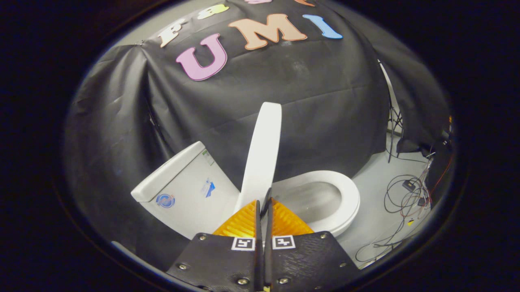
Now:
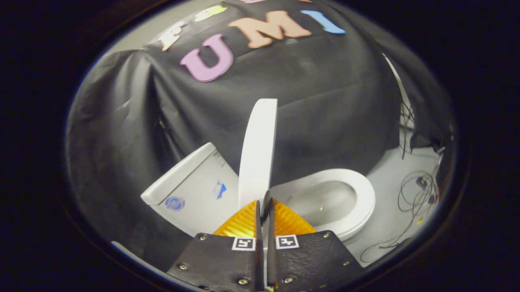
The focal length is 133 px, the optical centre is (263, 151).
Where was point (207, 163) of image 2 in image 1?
[196, 162]
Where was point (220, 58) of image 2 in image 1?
[215, 58]
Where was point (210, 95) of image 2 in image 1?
[202, 94]
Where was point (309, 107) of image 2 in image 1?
[298, 110]
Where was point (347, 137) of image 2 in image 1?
[334, 140]
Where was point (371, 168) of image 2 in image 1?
[357, 171]
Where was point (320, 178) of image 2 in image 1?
[307, 179]
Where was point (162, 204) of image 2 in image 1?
[152, 201]
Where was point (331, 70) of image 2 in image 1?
[323, 75]
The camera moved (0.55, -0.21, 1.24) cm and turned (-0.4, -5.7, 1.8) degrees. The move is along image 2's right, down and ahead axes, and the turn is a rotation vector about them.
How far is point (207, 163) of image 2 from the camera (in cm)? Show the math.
Match in image 1: (196, 162)
Lens distortion: too large to triangulate
Estimated depth ≈ 40.4 cm
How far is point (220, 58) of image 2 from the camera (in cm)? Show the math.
Match in image 1: (215, 58)
Lens distortion: too large to triangulate
Estimated depth ≈ 53.3 cm
